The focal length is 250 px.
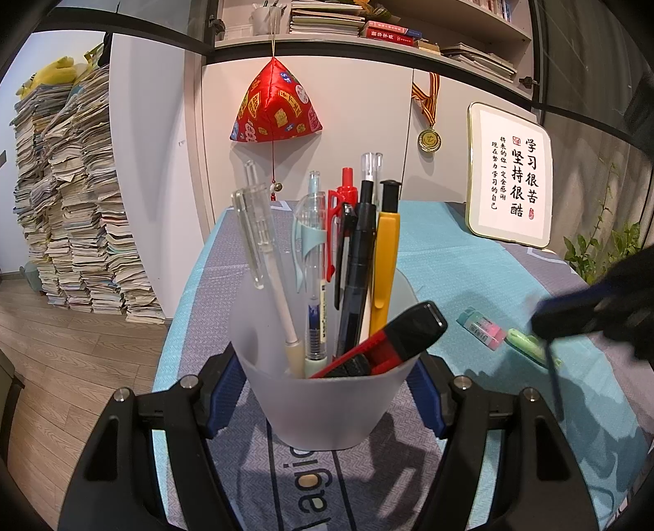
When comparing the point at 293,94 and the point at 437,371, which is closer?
the point at 437,371

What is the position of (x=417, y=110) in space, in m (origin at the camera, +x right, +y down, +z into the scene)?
(0.232, -0.403, 0.535)

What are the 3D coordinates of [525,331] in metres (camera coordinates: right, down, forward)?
(0.202, 0.067, 0.192)

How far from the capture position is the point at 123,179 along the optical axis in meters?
0.47

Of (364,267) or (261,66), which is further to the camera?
(261,66)

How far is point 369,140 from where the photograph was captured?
0.57 meters

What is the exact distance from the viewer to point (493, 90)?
1.650 ft

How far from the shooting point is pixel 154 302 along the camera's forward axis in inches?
30.55

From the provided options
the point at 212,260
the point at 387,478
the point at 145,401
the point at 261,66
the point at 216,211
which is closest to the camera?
the point at 145,401

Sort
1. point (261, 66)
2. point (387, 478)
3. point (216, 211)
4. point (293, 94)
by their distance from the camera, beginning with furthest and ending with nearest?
point (216, 211) > point (261, 66) > point (293, 94) > point (387, 478)

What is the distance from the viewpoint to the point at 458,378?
75 millimetres

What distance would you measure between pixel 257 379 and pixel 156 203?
63.7 centimetres

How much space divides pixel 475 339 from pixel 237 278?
0.23 meters

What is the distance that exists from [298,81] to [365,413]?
56.9cm

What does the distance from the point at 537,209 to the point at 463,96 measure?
0.41m

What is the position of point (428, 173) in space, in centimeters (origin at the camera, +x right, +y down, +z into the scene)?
(28.8, -26.0, 64.3)

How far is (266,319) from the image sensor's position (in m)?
0.11

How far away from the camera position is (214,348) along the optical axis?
6.83 inches

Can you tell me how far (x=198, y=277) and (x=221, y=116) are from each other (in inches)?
18.03

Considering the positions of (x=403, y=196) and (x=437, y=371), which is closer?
(x=437, y=371)

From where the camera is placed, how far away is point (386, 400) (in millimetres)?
88

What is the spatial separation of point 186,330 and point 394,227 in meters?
0.18

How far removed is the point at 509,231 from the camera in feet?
1.13
